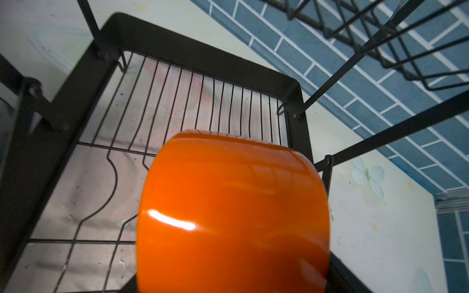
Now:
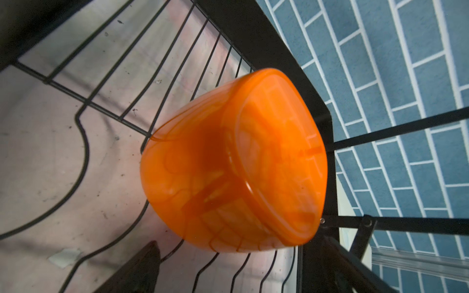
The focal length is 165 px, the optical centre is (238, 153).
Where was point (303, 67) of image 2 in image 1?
[275, 50]
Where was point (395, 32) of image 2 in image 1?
out of view
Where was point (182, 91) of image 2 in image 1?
[165, 118]
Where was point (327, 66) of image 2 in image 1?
[295, 36]
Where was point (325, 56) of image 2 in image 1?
[289, 29]
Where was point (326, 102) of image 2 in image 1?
[309, 68]
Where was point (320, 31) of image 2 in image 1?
[275, 11]
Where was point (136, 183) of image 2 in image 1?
hidden
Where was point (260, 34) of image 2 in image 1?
[205, 53]
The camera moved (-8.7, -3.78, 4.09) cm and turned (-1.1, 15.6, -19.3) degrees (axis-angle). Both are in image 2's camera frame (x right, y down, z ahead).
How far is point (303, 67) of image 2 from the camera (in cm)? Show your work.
In image 1: (275, 50)
Lens distortion: small, but non-square pixels can throw off triangulation
Depth ≈ 36.6 cm
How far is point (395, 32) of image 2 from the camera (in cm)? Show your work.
In image 1: out of view, so can't triangulate
Depth ≈ 26.9 cm
